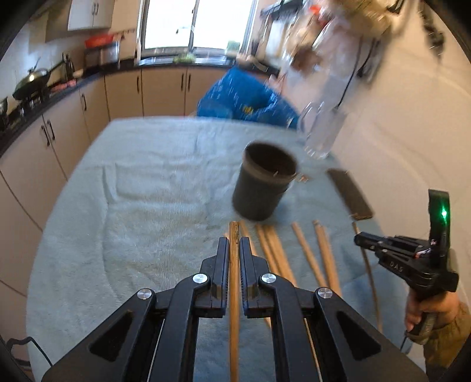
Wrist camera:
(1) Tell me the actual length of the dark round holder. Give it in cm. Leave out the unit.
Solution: 12.1
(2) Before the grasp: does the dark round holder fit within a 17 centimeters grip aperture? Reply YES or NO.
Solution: YES
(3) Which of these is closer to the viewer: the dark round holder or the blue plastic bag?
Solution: dark round holder
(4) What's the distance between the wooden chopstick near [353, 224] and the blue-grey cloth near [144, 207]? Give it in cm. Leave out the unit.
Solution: 40.7
